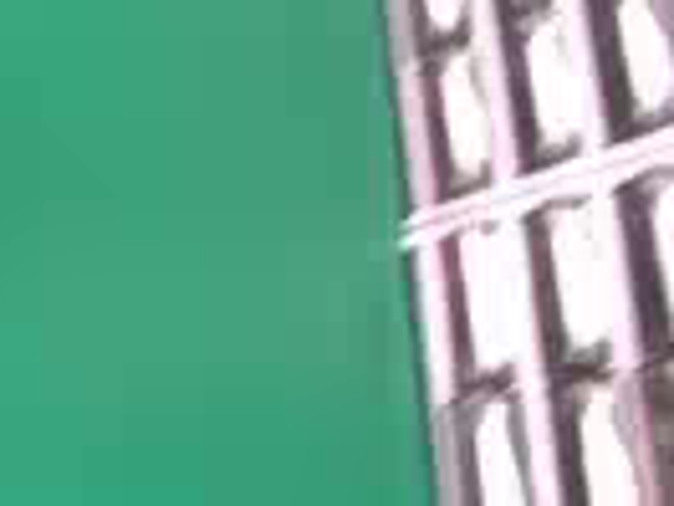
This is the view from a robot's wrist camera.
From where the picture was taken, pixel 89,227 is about 38.2 cm away.
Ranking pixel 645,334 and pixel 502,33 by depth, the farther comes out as pixel 502,33.
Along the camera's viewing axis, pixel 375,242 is 52.4 cm out.
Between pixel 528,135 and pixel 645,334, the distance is 10.9 cm.
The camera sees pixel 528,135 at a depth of 52.3 cm.
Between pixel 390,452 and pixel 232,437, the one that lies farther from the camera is pixel 390,452.
